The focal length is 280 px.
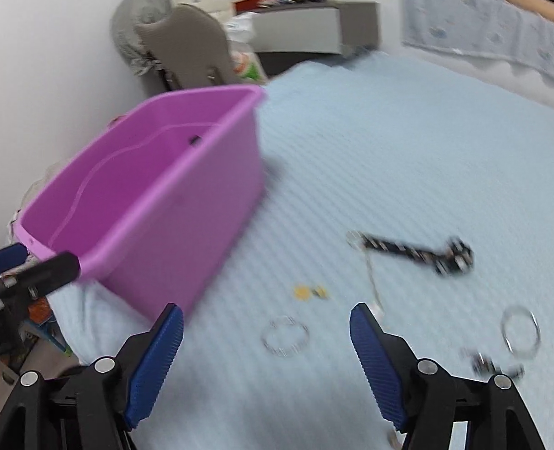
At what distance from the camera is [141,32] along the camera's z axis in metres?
0.798

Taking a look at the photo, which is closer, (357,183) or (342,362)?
(342,362)

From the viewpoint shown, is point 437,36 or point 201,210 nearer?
point 201,210

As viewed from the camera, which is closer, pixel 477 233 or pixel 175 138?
pixel 477 233

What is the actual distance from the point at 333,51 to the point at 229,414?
3.556 feet

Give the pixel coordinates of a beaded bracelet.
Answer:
(286, 336)

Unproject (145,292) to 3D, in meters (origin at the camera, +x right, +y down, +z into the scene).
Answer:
(-0.135, 0.068, 0.262)

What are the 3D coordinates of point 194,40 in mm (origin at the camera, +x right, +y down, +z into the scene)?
(-267, -626, 771)

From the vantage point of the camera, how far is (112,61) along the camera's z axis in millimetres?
1065

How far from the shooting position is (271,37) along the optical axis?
38.15 inches

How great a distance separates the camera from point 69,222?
1.153 feet

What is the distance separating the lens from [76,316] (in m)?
0.366

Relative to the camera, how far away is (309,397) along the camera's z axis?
0.861 ft

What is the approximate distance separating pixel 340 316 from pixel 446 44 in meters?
1.259

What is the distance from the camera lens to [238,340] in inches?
12.60

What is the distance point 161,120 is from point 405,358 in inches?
21.26

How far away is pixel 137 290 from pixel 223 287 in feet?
0.467

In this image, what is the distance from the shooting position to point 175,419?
0.257 meters
